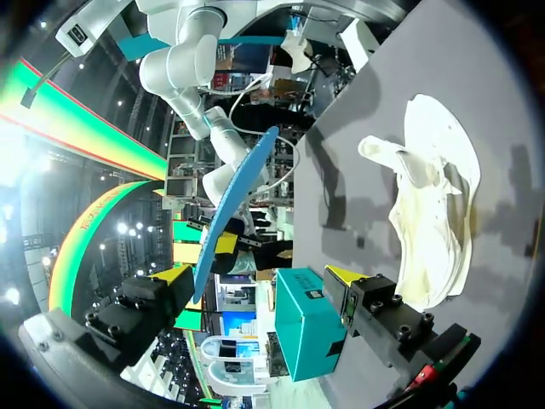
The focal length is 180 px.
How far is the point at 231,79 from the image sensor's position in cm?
412.4

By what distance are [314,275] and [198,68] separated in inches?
29.14

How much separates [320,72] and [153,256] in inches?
301.06

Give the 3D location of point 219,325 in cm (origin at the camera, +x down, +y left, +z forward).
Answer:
(488.1, 188.6, 584.4)

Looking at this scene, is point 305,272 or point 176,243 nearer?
point 305,272

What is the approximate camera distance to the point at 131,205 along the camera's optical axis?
14.659 feet

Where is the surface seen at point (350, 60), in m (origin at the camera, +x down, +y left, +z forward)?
(-1.287, -0.752, 1.092)

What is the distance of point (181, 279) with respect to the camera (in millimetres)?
83

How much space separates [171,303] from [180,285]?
0.046 ft

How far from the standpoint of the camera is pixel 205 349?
172.38 inches

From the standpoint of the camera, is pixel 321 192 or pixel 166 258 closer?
pixel 321 192

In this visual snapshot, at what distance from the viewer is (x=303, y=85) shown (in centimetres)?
265.0

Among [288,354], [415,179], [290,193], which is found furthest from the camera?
[290,193]

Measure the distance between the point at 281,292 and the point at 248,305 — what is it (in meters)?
6.588

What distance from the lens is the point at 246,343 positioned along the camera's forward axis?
4805 millimetres

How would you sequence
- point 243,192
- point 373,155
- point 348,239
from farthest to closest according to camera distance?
point 348,239, point 243,192, point 373,155

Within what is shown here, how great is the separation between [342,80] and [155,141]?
6.155 m

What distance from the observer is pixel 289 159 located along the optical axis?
8.391 ft

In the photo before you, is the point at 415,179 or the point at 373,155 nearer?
the point at 415,179

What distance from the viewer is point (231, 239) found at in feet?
0.757

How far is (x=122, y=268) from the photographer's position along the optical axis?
389.2cm

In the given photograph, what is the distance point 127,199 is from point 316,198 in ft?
18.118

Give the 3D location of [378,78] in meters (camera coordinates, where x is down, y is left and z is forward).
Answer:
(-0.280, -0.251, 0.271)
